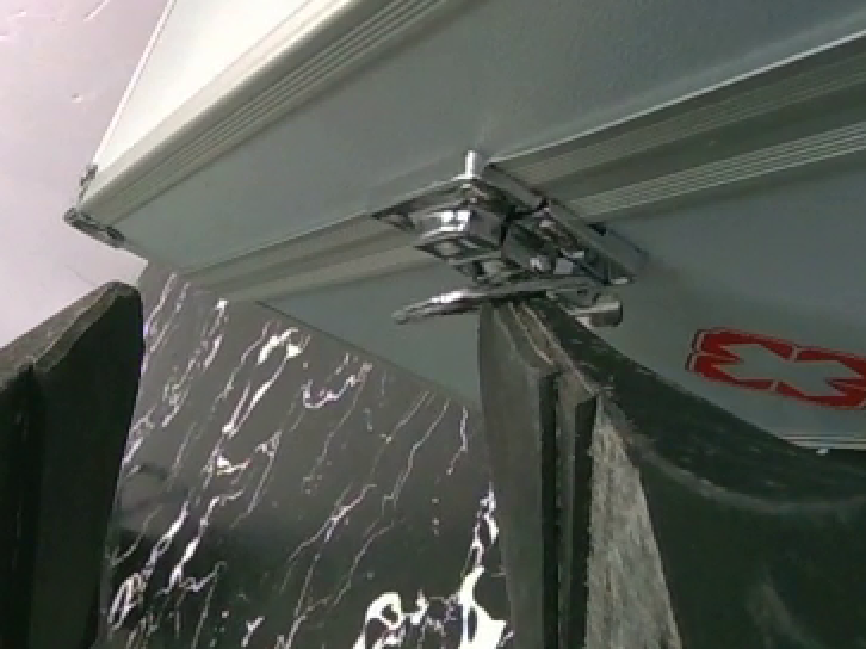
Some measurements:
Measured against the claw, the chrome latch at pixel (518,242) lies right.
